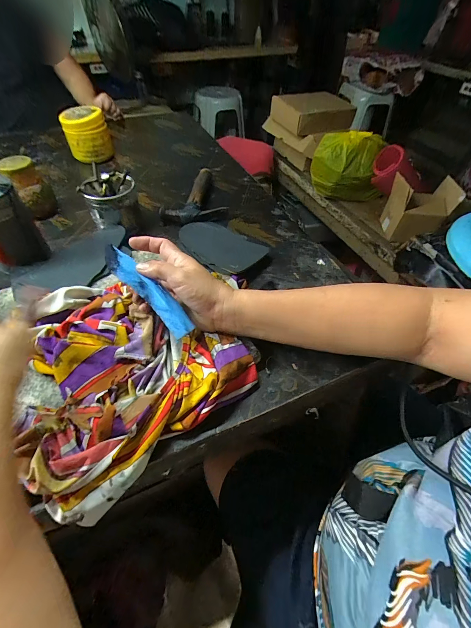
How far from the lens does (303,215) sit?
1279 millimetres

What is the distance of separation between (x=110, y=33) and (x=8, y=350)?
1.980 m

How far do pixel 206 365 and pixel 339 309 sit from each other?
6.13 inches

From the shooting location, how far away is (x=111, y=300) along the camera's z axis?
1.112 feet

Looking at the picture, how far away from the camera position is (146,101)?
5.354 ft

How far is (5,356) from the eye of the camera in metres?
0.226

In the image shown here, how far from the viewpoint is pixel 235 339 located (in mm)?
336

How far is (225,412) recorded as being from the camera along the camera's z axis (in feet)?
1.023

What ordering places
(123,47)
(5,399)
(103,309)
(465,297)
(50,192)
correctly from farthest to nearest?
(123,47), (50,192), (103,309), (465,297), (5,399)

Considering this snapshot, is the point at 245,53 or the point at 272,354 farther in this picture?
the point at 245,53

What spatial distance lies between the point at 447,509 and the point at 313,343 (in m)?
0.173

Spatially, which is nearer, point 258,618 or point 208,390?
point 208,390

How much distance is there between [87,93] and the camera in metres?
0.963

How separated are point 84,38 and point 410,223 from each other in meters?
2.201

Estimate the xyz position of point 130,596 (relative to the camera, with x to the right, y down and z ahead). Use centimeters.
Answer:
(-20.1, 54.0, 54.7)

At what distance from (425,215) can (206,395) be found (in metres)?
0.875

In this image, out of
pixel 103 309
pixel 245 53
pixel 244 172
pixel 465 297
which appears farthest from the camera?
pixel 245 53

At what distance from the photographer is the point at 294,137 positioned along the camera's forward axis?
1.123m

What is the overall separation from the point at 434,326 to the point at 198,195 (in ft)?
1.456

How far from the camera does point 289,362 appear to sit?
1.140ft

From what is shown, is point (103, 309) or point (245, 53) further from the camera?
point (245, 53)

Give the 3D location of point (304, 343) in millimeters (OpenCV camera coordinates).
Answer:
(78, 33, 324)

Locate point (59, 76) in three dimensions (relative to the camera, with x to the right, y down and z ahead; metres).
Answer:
(-0.580, -0.782, 0.942)
